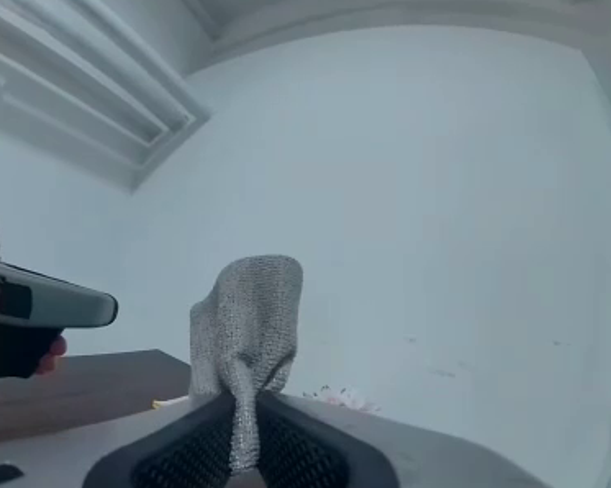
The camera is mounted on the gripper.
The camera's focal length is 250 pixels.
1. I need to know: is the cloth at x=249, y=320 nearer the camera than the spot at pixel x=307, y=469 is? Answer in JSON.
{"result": false}
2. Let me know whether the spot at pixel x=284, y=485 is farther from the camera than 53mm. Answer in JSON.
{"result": true}
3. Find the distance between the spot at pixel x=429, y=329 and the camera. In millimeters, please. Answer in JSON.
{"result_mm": 761}
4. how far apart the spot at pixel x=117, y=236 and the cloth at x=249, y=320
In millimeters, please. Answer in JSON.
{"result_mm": 1661}
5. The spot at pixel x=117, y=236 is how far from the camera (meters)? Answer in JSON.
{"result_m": 1.299}
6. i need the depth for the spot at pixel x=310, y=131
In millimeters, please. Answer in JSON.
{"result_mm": 1107}
